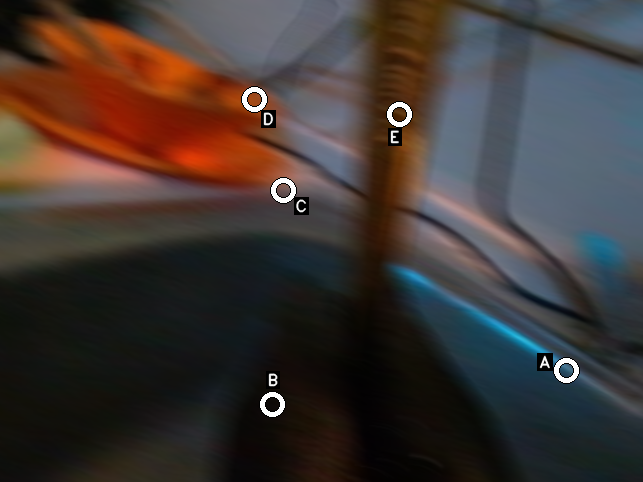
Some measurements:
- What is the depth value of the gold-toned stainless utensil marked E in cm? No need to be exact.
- 6 centimetres
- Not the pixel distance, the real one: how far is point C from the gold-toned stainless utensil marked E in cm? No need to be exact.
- 37 centimetres
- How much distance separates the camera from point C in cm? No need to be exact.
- 42 centimetres
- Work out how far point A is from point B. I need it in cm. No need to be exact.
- 33 centimetres
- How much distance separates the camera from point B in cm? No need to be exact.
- 6 centimetres
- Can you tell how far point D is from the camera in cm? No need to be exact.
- 43 centimetres
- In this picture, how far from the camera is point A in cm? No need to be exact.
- 33 centimetres
